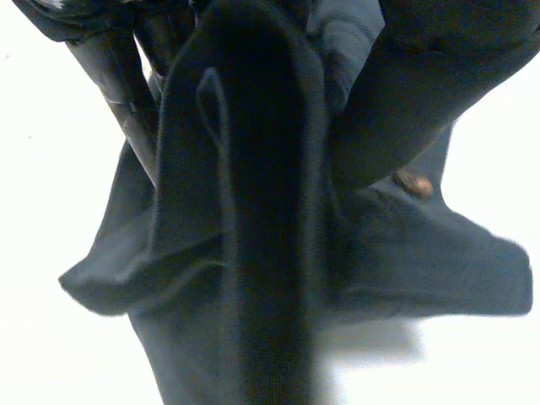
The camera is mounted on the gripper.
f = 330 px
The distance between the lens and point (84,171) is 24 inches.
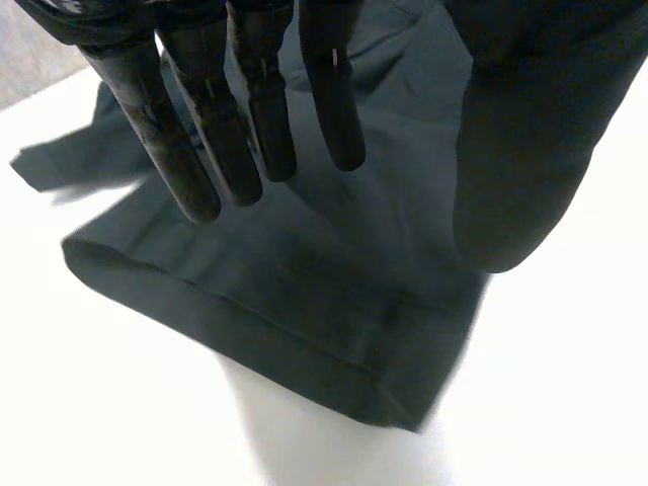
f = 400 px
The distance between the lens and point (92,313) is 9 inches.
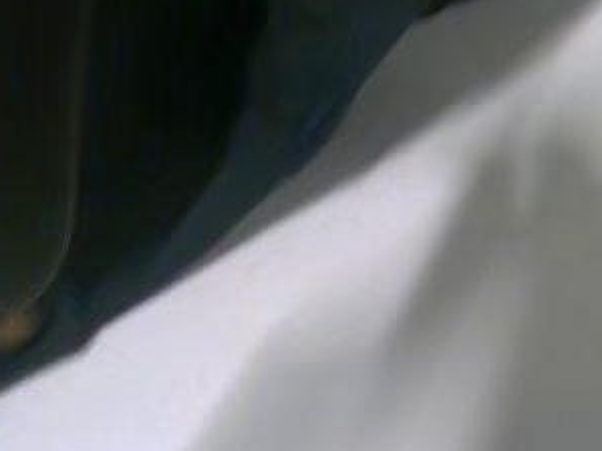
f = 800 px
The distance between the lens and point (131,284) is 8 inches.
